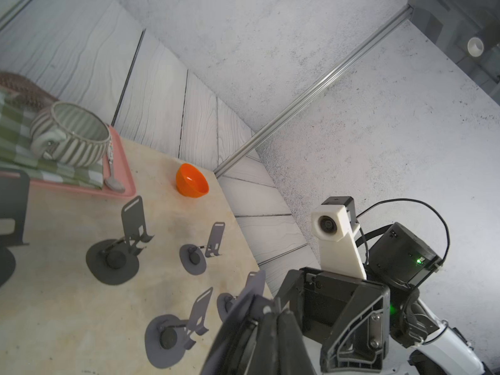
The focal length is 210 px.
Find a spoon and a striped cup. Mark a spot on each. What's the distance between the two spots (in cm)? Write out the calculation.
Spoon: at (112, 182), depth ~ 45.1 cm
Striped cup: at (68, 133), depth ~ 34.6 cm
Gap in the image plane ~ 6.9 cm
Depth gap = 45.1 - 34.6 = 10.5 cm
Distance = sqrt(gap in the image plane**2 + depth gap**2) = sqrt(6.9**2 + 10.5**2) = 12.6 cm
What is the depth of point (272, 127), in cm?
85.7
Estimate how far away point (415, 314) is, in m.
0.280
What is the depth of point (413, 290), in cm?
26.8
